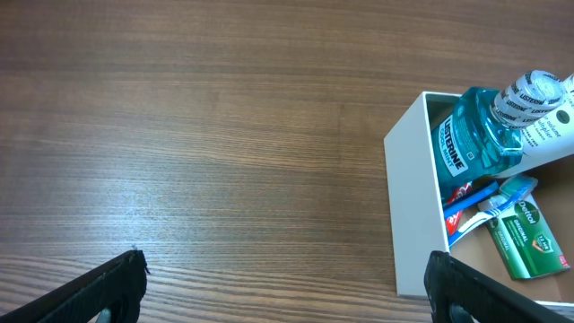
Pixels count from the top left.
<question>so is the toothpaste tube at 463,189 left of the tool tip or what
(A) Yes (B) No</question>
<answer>(B) No</answer>
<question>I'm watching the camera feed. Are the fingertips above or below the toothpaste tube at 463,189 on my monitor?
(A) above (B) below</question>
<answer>(B) below</answer>
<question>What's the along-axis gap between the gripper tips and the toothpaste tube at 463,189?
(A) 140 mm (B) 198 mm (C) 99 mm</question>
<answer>(B) 198 mm</answer>
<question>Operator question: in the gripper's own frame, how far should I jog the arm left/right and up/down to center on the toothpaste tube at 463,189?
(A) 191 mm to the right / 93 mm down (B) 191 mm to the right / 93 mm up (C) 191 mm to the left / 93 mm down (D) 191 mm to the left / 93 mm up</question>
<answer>(A) 191 mm to the right / 93 mm down</answer>
